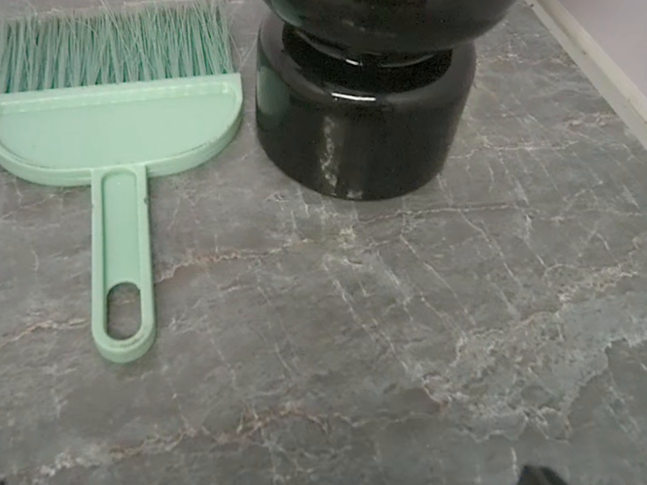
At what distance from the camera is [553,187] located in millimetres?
270

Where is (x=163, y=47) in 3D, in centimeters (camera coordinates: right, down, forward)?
(-8.4, -9.5, 29.1)

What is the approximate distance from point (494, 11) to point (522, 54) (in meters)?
0.147

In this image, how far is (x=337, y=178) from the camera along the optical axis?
0.803 ft

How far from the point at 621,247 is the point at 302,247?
12.7cm

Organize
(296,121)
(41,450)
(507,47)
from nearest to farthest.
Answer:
(41,450)
(296,121)
(507,47)

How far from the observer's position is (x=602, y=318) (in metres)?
0.231

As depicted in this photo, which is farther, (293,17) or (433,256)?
(433,256)

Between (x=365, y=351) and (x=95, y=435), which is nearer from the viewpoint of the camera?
(x=95, y=435)

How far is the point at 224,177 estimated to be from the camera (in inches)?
9.93

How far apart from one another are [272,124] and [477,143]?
99 mm

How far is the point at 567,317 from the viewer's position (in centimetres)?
23.0

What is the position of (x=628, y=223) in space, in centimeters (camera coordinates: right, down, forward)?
(12.3, -0.9, 26.1)

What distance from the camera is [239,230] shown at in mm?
235

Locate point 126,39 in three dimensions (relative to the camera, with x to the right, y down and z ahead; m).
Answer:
(-0.103, -0.100, 0.290)

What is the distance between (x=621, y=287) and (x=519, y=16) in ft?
0.605

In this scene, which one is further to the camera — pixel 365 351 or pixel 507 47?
pixel 507 47

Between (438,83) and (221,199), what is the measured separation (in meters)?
0.097

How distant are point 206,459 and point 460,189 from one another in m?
0.149

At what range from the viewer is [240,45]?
0.311m

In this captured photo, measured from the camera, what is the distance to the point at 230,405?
7.59 inches

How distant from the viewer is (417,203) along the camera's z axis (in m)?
0.255

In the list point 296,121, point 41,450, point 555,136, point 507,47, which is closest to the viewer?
point 41,450
